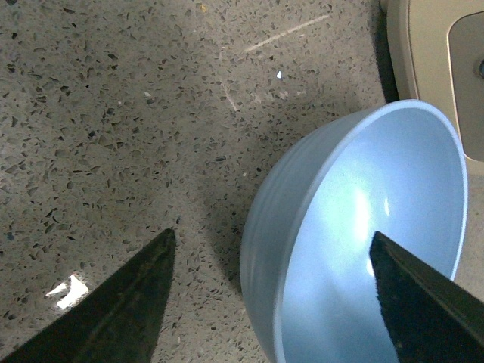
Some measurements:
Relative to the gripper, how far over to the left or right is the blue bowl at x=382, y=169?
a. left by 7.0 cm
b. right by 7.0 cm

b

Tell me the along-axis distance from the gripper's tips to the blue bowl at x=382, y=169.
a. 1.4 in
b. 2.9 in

b

